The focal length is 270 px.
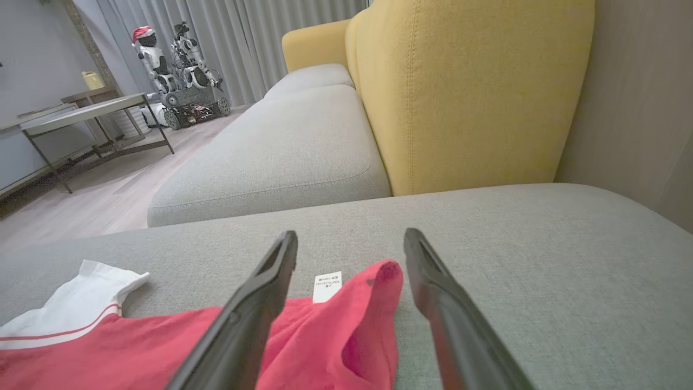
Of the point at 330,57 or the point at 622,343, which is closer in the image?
the point at 622,343

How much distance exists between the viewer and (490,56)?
376mm

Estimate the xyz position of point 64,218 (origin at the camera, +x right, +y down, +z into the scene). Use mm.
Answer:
(-1608, 6, 1450)

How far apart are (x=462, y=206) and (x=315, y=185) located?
302 mm

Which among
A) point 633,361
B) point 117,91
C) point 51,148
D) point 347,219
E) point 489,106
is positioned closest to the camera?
point 633,361

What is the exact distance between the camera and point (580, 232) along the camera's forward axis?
273 mm

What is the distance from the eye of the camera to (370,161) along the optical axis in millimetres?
603

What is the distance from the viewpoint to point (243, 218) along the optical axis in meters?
0.405

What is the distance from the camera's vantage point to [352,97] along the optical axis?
3.766 feet

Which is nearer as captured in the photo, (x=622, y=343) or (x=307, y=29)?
(x=622, y=343)

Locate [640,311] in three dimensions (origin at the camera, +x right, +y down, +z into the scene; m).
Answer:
(0.224, 0.072, 0.193)

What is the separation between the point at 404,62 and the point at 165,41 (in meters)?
3.894

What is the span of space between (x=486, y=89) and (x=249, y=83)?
11.790 ft

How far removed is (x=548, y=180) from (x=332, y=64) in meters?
2.416

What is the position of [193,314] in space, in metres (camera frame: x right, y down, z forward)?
(-0.134, 0.085, 0.231)

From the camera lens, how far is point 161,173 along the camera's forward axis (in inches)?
70.20

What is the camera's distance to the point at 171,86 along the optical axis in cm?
297.7

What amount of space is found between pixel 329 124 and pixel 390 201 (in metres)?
0.475

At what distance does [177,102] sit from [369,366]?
11.587ft

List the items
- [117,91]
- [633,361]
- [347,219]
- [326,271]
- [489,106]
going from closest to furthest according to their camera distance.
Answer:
[633,361] < [326,271] < [347,219] < [489,106] < [117,91]

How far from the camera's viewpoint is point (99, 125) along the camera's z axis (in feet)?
7.772

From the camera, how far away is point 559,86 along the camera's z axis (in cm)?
39.9
